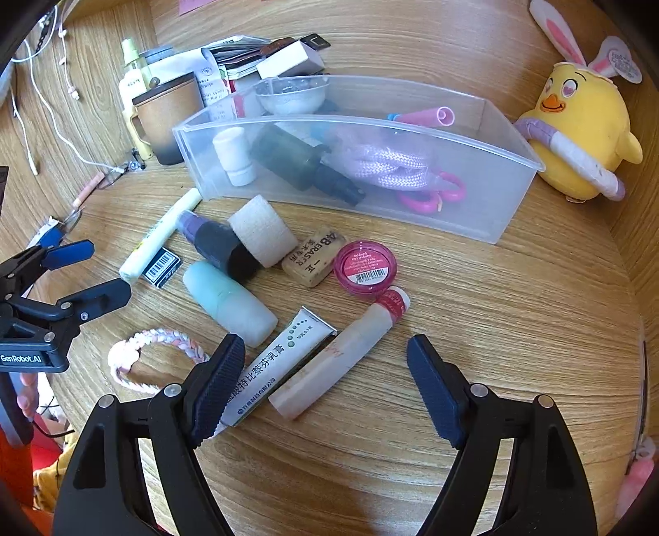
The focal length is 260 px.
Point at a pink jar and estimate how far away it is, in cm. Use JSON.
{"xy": [365, 266], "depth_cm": 14.1}
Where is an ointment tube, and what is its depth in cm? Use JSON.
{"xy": [276, 367], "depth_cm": 10.5}
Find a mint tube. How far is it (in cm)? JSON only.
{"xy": [229, 303], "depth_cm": 12.8}
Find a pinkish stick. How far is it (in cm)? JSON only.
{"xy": [342, 355], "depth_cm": 10.8}
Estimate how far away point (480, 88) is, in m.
0.236
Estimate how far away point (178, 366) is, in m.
0.121
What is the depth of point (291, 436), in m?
0.099
